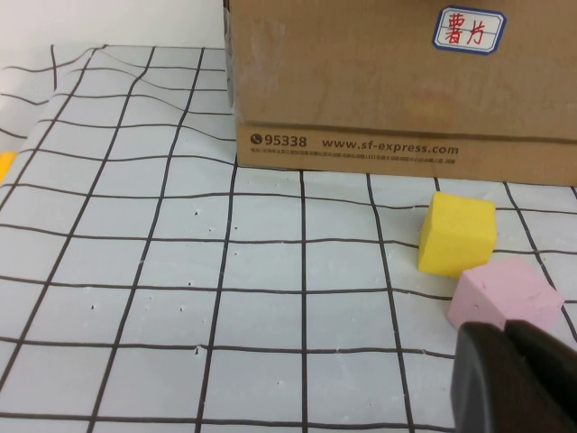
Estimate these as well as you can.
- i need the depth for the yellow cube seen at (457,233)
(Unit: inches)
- 12.0 in.
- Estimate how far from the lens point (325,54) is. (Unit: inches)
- 13.2 in.
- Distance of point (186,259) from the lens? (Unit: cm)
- 33.5 cm.
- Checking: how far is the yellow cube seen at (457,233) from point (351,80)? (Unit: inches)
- 4.7 in.
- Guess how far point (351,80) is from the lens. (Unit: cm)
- 34.7 cm.
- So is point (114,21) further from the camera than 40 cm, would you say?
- Yes.
